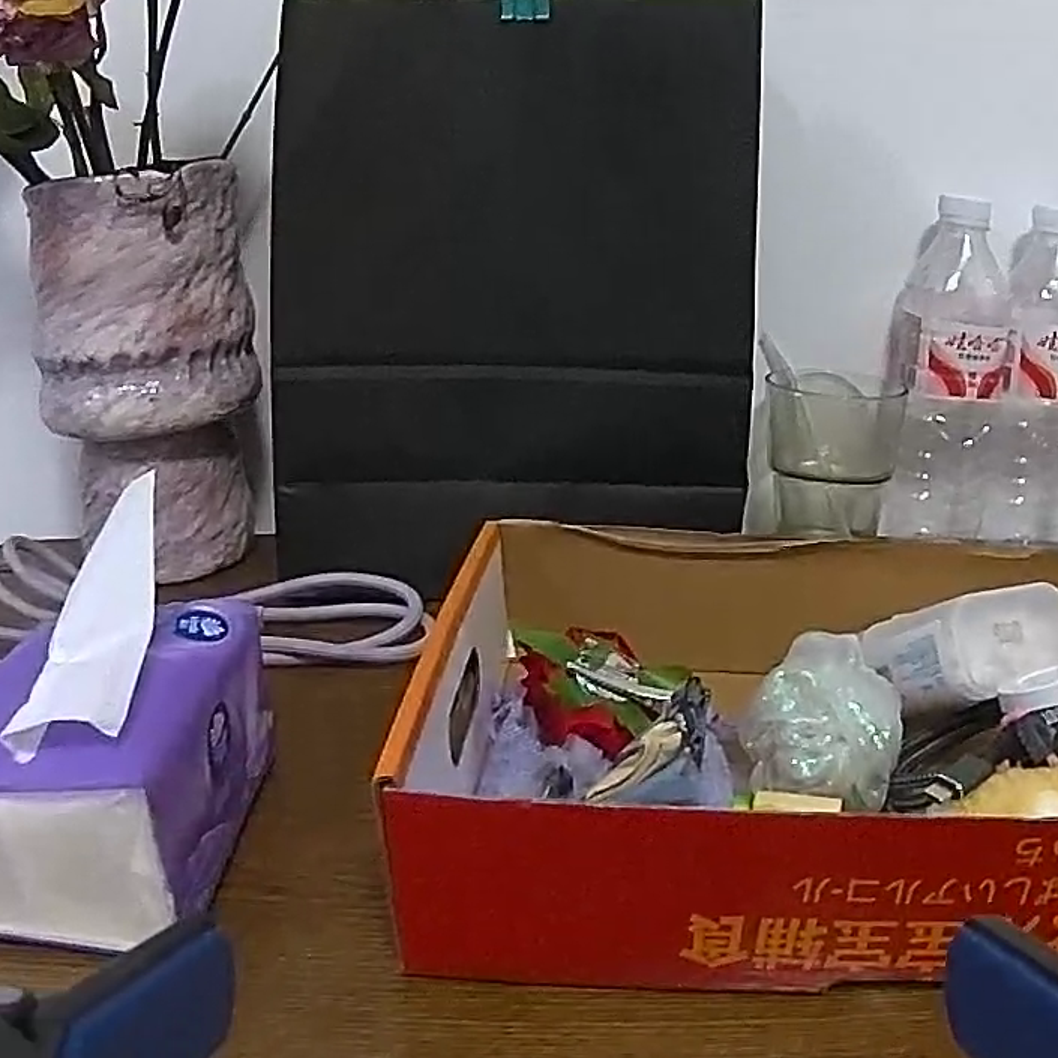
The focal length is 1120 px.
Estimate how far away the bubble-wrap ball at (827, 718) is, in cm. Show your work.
True span: about 5.7 cm
Edge pixels: (749, 701), (902, 734)
Apparent span = sqrt((902 - 749)^2 + (734 - 701)^2) = 157 px
Distance = focal length * true span / apparent span = 1120 * 5.7 / 157 = 40.7 cm
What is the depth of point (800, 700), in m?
0.395
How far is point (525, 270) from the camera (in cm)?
54.1
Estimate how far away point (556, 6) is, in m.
0.498
